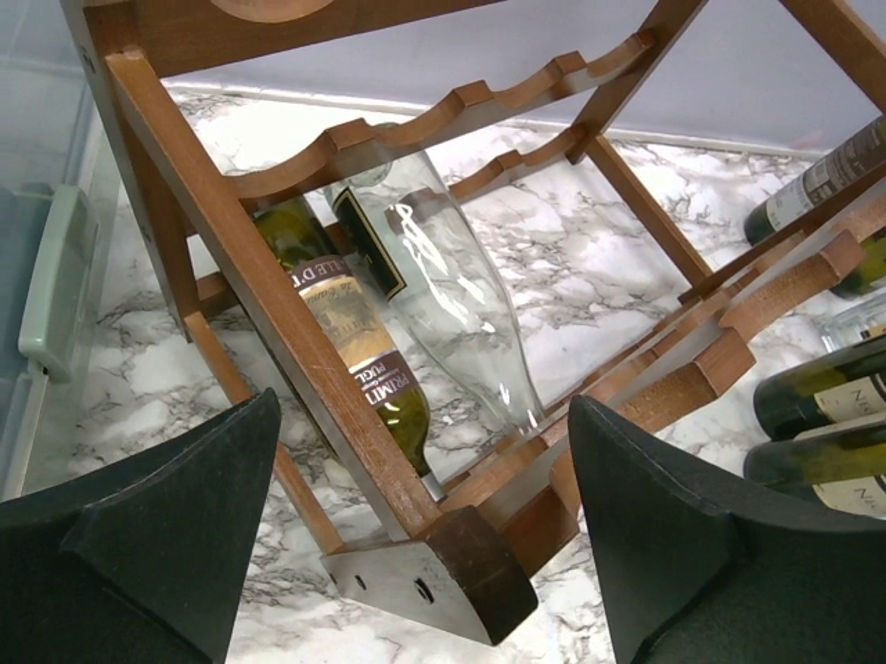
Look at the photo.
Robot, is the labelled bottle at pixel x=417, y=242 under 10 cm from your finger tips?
No.
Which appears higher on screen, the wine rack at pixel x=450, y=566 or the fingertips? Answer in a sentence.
In the photo, the fingertips appear higher than the wine rack at pixel x=450, y=566.
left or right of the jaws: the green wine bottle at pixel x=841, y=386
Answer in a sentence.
In this image, the green wine bottle at pixel x=841, y=386 sits on the gripper's right.
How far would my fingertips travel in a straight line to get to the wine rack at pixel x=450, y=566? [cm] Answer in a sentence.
The gap from the gripper tips to the wine rack at pixel x=450, y=566 is around 4.1 cm.
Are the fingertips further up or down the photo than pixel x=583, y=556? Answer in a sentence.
In the photo, the fingertips appear further up.
